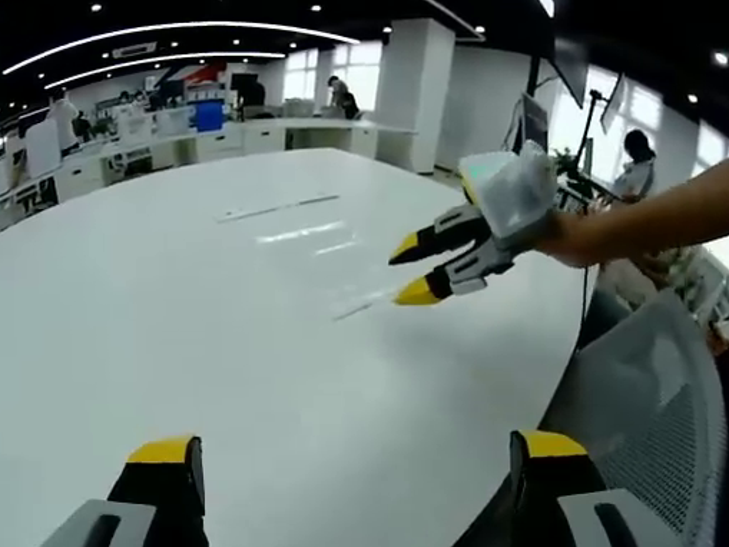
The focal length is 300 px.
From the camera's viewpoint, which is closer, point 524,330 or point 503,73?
point 524,330

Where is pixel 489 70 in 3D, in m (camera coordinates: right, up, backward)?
(2.153, 3.524, -4.048)

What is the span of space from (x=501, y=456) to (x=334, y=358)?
185mm

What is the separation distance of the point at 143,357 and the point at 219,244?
0.249 m

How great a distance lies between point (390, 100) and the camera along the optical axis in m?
4.546

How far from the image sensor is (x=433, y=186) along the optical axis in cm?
93.9

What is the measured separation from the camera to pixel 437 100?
4384mm

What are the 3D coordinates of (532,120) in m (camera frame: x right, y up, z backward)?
(0.589, 0.548, -0.854)

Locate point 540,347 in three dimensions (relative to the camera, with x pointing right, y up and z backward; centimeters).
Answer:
(23.1, -9.1, -34.0)

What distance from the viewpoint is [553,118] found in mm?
3564

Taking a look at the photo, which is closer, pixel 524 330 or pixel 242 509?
pixel 242 509

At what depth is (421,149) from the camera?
4.659 meters

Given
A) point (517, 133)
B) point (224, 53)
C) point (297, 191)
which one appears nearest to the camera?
point (297, 191)

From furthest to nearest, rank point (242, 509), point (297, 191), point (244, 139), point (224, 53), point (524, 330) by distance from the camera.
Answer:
point (224, 53), point (244, 139), point (297, 191), point (524, 330), point (242, 509)

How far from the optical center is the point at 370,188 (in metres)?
0.808

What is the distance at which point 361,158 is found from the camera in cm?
119.9

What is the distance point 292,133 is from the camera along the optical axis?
11.953ft

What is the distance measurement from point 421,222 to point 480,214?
35.6cm

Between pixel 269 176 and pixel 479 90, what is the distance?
507.6 centimetres

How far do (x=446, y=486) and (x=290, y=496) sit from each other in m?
0.118

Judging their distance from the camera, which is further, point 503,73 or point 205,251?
point 503,73

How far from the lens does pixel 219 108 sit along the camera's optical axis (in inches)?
80.50

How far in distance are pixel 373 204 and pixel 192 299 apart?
18.52 inches
